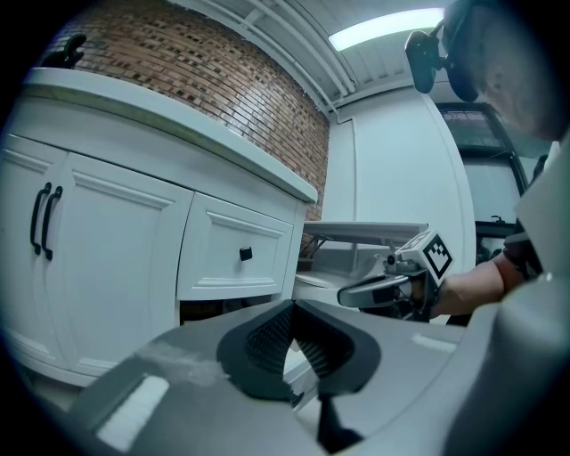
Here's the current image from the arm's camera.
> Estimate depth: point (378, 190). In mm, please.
1009
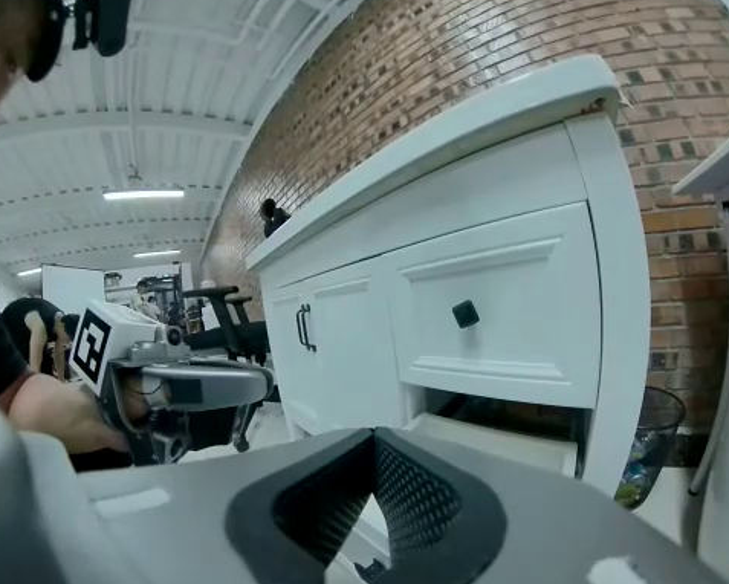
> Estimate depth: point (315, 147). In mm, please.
1302
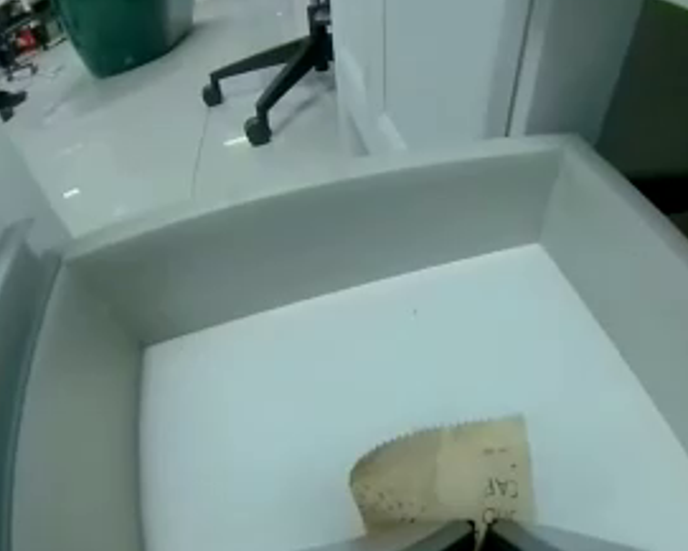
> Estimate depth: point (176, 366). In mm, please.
176
